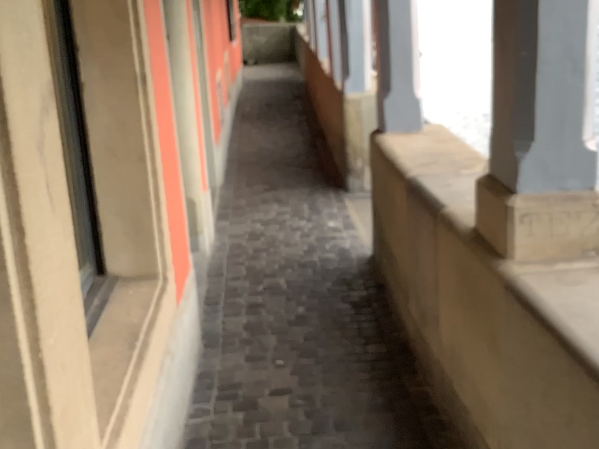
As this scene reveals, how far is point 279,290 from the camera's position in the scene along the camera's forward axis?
442 centimetres

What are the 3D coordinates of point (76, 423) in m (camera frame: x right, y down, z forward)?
(-0.41, 0.36, 1.54)

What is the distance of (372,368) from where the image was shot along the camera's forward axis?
343 centimetres

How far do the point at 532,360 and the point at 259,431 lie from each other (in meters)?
1.23

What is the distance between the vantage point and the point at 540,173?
232 cm

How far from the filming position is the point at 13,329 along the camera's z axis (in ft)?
4.50

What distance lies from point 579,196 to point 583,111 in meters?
0.24

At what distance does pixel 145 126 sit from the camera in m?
2.84

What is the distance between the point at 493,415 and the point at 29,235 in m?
1.51

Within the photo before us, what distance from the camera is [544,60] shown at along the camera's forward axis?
2.24 meters

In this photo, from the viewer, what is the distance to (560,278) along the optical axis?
2188 millimetres

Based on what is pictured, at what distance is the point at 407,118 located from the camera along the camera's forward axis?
4.47 metres

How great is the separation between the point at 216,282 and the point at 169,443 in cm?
201

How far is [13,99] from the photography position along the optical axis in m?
1.34

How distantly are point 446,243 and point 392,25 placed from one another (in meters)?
1.88

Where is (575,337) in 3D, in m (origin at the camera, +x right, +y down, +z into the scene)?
(0.61, 0.25, 1.83)

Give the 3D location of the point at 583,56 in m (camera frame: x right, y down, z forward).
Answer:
(0.78, -0.46, 2.28)
